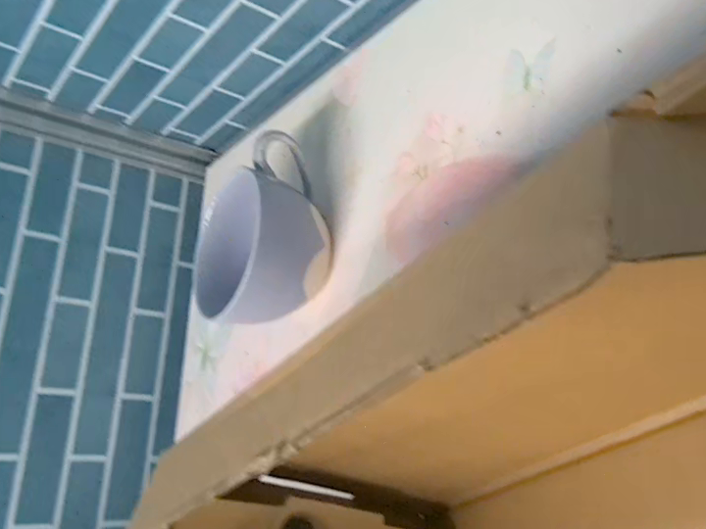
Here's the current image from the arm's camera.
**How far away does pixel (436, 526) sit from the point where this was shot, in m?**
0.368

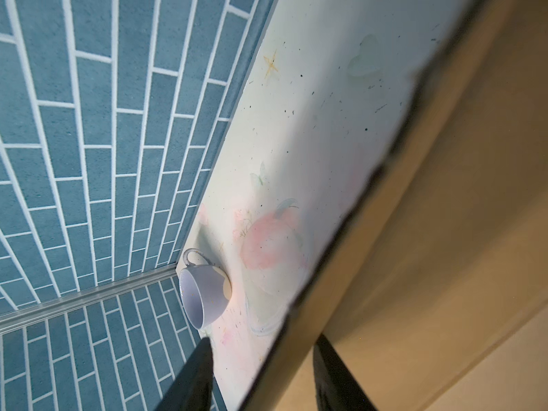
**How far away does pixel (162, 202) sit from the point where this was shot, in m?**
0.518

